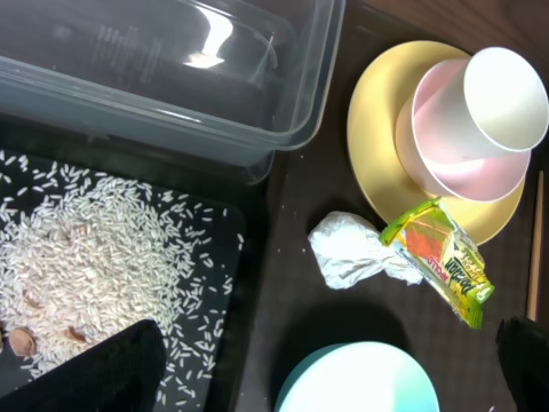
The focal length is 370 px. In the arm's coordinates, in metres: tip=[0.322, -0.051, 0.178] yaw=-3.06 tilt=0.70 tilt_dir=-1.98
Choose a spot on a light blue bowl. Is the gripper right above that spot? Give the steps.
Light blue bowl: pixel (360, 377)
Where the gripper would land: (231, 289)
Offset right in the image: about 0.094 m
Offset up in the image: about -0.065 m
Image right, in the arm's axes = (cos(yaw), sin(yaw)) = (cos(-3.06), sin(-3.06)) = (-0.997, -0.082)
Image up, in the arm's axes = (-sin(yaw), cos(yaw)) = (0.082, -0.997)
Move = offset right * image right + offset up * image up = 0.094 * (-0.997, -0.082) + (-0.065) * (0.082, -0.997) = (-0.099, 0.057) m
Target = tip + move = (0.322, -0.051) + (-0.099, 0.057) = (0.223, 0.006) m
Length of the move = sqrt((-0.099)^2 + 0.057^2) = 0.114 m
Lined up (within 0.02 m)? 0.114 >= 0.02, so no
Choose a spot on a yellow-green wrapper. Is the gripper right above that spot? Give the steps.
Yellow-green wrapper: pixel (426, 236)
Where the gripper would land: (231, 289)
Offset right in the image: about 0.136 m
Offset up in the image: about 0.039 m
Image right, in the arm's axes = (cos(yaw), sin(yaw)) = (cos(-3.06), sin(-3.06)) = (-0.997, -0.082)
Image up, in the arm's axes = (-sin(yaw), cos(yaw)) = (0.082, -0.997)
Move = offset right * image right + offset up * image up = 0.136 * (-0.997, -0.082) + 0.039 * (0.082, -0.997) = (-0.132, -0.050) m
Target = tip + move = (0.322, -0.051) + (-0.132, -0.050) = (0.190, -0.101) m
Length of the move = sqrt((-0.132)^2 + (-0.050)^2) = 0.141 m
Lined up (within 0.02 m)? 0.141 >= 0.02, so no
